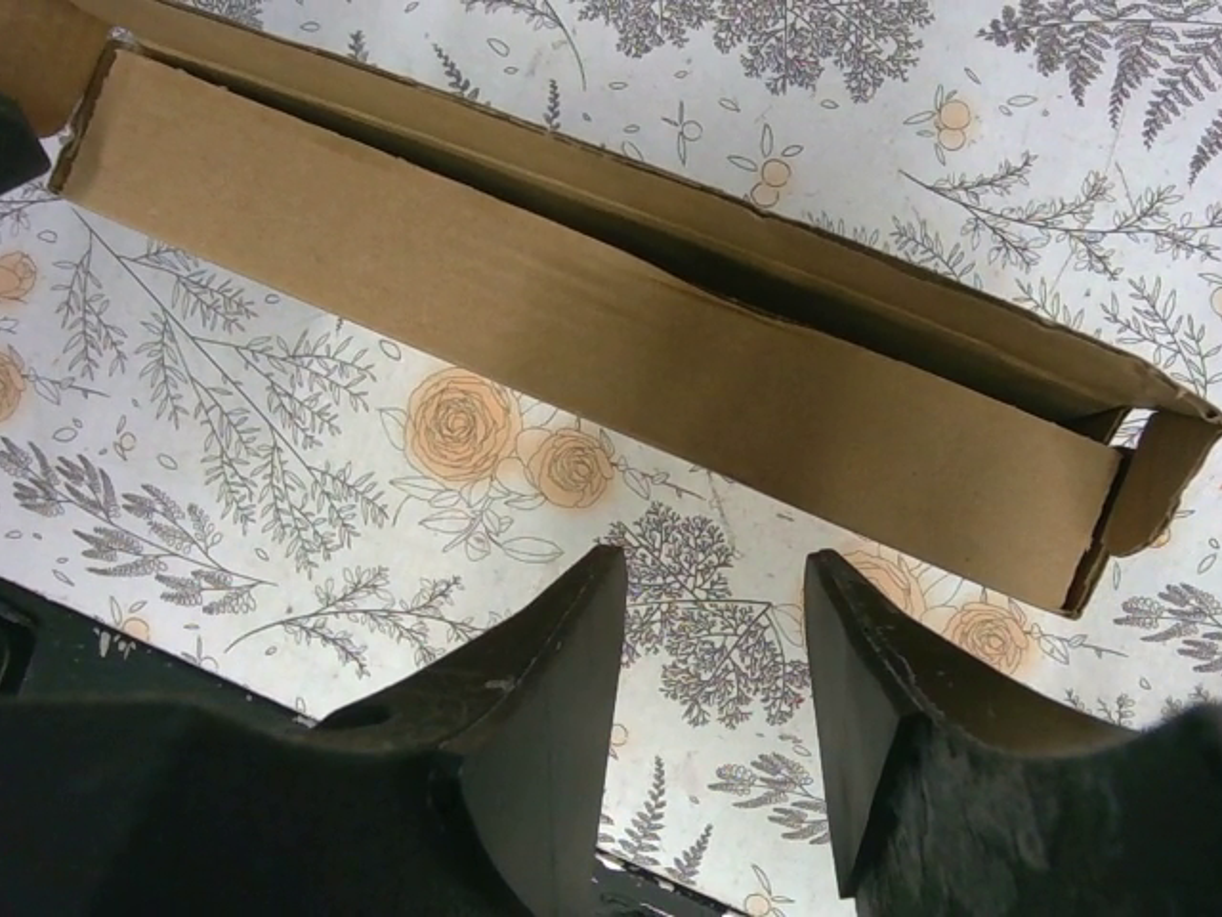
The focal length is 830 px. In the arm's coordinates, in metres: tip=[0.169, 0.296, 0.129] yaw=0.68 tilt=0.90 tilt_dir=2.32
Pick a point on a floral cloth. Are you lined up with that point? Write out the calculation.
Floral cloth: pixel (1213, 172)
Where the gripper would land if lowered vertically: (750, 531)
Error right in the image ≈ 0.150 m
Error up in the image ≈ 0.115 m
Image right, in the arm's axes = (cos(yaw), sin(yaw)) = (cos(0.68), sin(0.68)) = (0.778, 0.629)
Image up, in the arm's axes = (-sin(yaw), cos(yaw)) = (-0.629, 0.778)
Move = error right · image right + error up · image up = 0.150 · (0.778, 0.629) + 0.115 · (-0.629, 0.778) = (0.044, 0.184) m
Goal = tip + move = (0.169, 0.296) + (0.044, 0.184) = (0.213, 0.480) m
Distance to move = √(0.044² + 0.184²) = 0.189 m
Lined up (within 0.02 m)? 0.189 ≥ 0.02, so no
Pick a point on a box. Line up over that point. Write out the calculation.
Box: pixel (820, 371)
Where the gripper would land if lowered vertically: (750, 531)
Error right in the image ≈ 0.019 m
Error up in the image ≈ 0.035 m
Image right, in the arm's axes = (cos(yaw), sin(yaw)) = (cos(0.68), sin(0.68)) = (0.778, 0.629)
Image up, in the arm's axes = (-sin(yaw), cos(yaw)) = (-0.629, 0.778)
Move = error right · image right + error up · image up = 0.019 · (0.778, 0.629) + 0.035 · (-0.629, 0.778) = (-0.007, 0.039) m
Goal = tip + move = (0.169, 0.296) + (-0.007, 0.039) = (0.162, 0.335) m
Distance to move = √((-0.007)² + 0.039²) = 0.040 m
Already lined up (within 0.02 m)? 0.040 ≥ 0.02, so no
